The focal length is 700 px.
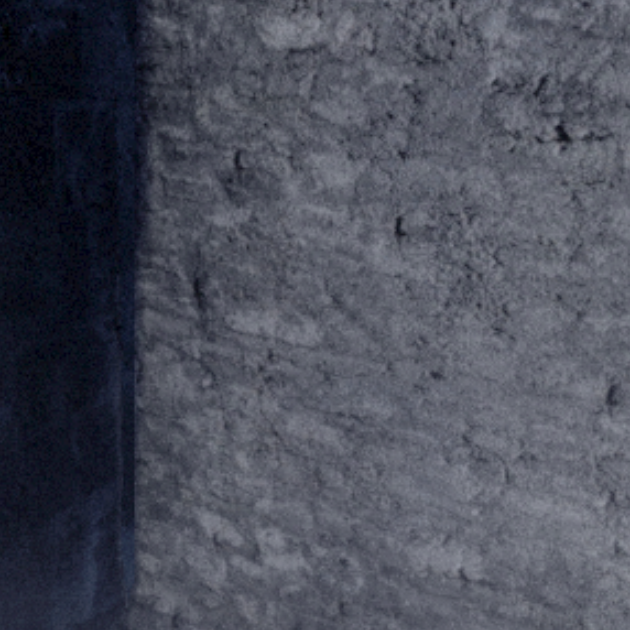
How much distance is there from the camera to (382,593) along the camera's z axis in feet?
9.10

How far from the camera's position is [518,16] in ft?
7.11

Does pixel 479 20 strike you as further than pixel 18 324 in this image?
No

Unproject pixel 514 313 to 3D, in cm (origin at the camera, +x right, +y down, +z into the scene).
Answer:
(67, 1, 232)

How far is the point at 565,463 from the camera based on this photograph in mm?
2324

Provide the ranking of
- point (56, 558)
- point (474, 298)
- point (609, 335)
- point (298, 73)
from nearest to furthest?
point (609, 335), point (474, 298), point (298, 73), point (56, 558)

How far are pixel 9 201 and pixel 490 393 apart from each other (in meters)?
1.68

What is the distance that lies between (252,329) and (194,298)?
275 millimetres

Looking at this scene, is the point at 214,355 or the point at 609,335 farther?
the point at 214,355

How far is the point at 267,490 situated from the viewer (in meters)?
2.94

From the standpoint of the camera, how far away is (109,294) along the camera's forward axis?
2.92m

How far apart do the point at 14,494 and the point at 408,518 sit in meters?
1.46

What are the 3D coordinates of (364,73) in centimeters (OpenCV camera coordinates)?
(18, -76, 242)

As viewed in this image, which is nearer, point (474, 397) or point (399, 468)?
point (474, 397)

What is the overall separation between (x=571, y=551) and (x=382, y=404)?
2.88 ft

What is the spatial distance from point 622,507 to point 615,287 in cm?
76

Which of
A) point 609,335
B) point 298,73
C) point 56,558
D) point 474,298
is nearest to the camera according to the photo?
point 609,335

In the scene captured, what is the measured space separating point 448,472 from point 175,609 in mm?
1610

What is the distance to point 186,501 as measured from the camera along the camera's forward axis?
3.16 metres

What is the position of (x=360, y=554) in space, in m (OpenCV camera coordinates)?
(0.19, 0.99, 2.79)

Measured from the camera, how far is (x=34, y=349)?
2621mm

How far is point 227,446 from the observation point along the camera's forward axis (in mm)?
2987

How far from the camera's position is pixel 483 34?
7.29 feet
